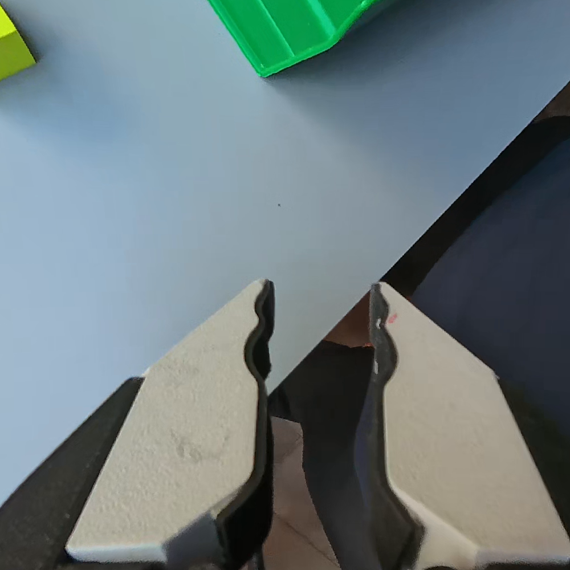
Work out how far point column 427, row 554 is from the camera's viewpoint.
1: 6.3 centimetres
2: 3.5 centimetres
1

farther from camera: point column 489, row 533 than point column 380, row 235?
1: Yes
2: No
2

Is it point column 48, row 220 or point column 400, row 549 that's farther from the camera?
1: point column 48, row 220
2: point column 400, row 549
1

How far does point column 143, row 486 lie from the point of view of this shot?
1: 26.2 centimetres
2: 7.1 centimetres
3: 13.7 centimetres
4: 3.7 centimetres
2

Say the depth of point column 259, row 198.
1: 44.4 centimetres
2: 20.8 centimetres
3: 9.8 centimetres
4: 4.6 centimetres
2

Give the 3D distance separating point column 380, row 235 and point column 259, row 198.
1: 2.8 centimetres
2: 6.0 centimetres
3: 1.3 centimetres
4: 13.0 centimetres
2

